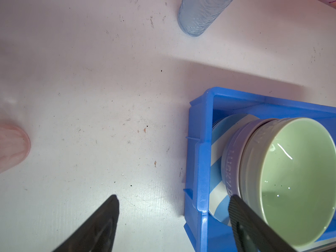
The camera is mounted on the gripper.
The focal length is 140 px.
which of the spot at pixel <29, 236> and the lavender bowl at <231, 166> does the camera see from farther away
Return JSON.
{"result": "spot at pixel <29, 236>"}

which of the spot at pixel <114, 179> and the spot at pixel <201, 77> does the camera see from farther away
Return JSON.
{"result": "spot at pixel <201, 77>"}

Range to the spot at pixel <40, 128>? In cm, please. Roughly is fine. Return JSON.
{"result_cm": 23}

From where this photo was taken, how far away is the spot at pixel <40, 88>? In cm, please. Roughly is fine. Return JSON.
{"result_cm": 23}

